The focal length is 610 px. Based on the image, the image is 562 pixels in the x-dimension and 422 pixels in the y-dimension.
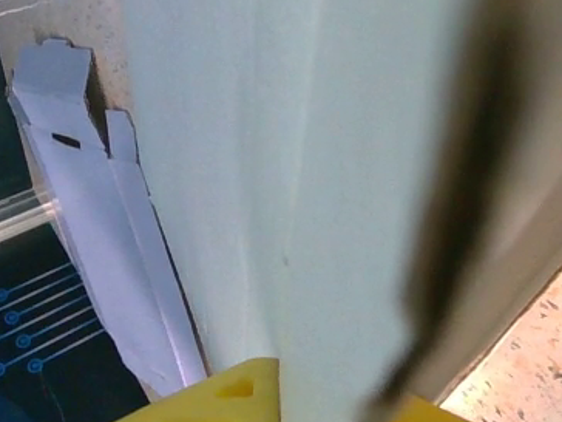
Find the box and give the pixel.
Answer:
(294, 22)

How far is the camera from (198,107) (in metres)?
0.24

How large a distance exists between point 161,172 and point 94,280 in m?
0.21

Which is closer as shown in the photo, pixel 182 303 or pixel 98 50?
pixel 98 50

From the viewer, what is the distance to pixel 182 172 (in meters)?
0.28

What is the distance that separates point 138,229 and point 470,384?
24.8 centimetres

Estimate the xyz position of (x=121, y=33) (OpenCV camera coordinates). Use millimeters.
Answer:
(-77, -86, 287)

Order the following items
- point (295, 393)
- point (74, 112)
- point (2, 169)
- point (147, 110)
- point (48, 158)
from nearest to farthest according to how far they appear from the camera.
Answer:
point (295, 393) → point (147, 110) → point (74, 112) → point (48, 158) → point (2, 169)

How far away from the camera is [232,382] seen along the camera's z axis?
0.08 m

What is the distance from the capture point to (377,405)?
76 mm

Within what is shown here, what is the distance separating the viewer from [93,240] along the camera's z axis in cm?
44.7

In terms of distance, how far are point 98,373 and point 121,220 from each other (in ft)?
1.47

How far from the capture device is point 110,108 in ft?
1.15

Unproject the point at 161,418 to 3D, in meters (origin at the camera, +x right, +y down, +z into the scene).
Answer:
(-0.014, 0.025, 0.074)

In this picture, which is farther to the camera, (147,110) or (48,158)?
(48,158)

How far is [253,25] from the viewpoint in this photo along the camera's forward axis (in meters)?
0.17

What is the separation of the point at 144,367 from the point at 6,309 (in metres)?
0.38

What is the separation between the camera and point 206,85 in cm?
22.2
